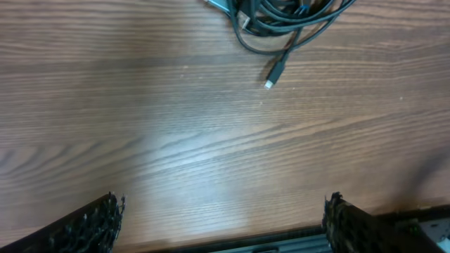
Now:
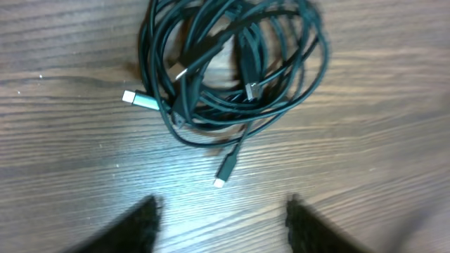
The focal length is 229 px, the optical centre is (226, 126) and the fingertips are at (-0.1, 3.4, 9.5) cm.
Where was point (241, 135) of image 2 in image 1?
[288, 47]
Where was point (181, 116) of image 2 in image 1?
[247, 15]
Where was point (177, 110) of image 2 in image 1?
[243, 11]
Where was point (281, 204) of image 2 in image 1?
[316, 123]
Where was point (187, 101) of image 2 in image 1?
[254, 1]
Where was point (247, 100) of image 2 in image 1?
[298, 10]
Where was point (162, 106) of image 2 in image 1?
[232, 8]
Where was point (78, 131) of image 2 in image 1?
[158, 32]
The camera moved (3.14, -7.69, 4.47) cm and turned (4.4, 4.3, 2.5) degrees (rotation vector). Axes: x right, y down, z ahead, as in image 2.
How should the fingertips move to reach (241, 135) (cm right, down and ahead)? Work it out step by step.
In image 1: (288, 47)
Lens distortion: small
Corrected for the turn = (288, 47) rotated by (-4.4, -4.3, -2.5) degrees = (266, 65)
Shift in y = 65 - 135 = -70 px
Pixels from centre = 65 - 126 = -61 px
Depth = (focal length · move down - pixels from centre · move ahead) / shift = (229 · (-7.69) - (-61) · 4.47) / (-70) = (-1761.01 - (-272.67)) / (-70) = -1488.34 / (-70) = 21.3 cm
Right of the camera = (x - centre x) · depth / focal length = (241 - 226) · 21.3 / 229 = 1.4 cm
Down from the camera = (y - centre y) · depth / focal length = (135 - 126) · 21.3 / 229 = 0.8 cm
Offset = (right, down, depth) - fingertips = (1.4, 0.8, 21.3) - (-0.1, 3.4, 9.5) = (1.5, -2.6, 11.8) cm
Between the fingers? no
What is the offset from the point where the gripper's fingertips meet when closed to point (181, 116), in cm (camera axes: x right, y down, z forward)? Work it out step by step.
In image 1: (247, 15)
Lens distortion: small
Corrected for the turn = (247, 15) rotated by (-4.4, -4.3, -2.5) degrees = (225, 36)
Shift in y = 36 - 116 = -80 px
Pixels from centre = 36 - 126 = -90 px
Depth = (focal length · move down - pixels from centre · move ahead) / shift = (229 · (-7.69) - (-90) · 4.47) / (-80) = (-1761.01 - (-402.3)) / (-80) = -1358.71 / (-80) = 17.0 cm
Right of the camera = (x - centre x) · depth / focal length = (181 - 226) · 17.0 / 229 = -3.3 cm
Down from the camera = (y - centre y) · depth / focal length = (116 - 126) · 17.0 / 229 = -0.7 cm
Offset = (right, down, depth) - fingertips = (-3.3, -0.7, 17.0) - (-0.1, 3.4, 9.5) = (-3.2, -4.1, 7.5) cm
Between the fingers? no
